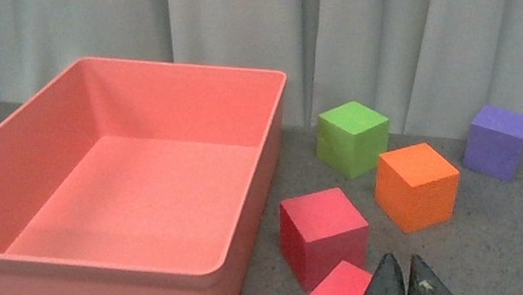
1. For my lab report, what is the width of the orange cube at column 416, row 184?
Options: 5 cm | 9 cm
9 cm
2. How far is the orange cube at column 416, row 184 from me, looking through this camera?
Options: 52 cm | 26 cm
52 cm
